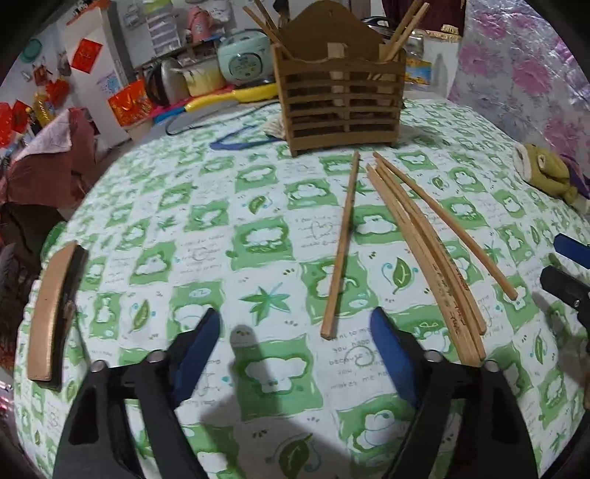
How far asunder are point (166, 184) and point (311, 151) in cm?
18.6

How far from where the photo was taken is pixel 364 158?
23.7cm

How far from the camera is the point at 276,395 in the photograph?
10.1 cm

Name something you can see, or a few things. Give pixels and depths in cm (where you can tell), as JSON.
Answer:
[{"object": "green-and-white tablecloth", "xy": [207, 228], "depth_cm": 18.4}, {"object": "blue band", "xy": [240, 142]}, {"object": "slatted wooden utensil holder", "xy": [341, 107], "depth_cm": 21.2}]

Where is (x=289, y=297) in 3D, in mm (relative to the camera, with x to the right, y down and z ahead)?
(-4, 29, 139)

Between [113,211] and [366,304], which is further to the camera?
[113,211]

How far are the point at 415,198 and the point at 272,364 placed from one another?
0.183m

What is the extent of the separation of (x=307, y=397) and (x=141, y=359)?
112 millimetres

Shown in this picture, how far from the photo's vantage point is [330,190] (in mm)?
202

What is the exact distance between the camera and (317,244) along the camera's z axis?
163 mm

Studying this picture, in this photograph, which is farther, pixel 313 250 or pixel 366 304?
pixel 313 250

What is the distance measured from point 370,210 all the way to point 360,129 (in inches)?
4.99

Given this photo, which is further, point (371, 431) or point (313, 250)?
point (313, 250)

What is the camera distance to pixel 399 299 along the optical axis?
0.425ft

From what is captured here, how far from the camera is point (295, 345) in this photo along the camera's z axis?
0.119 m

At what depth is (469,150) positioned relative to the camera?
24.6 centimetres

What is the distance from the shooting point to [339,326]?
12.4cm

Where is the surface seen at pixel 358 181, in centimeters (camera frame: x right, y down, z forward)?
(6.1, -6.8, 20.9)
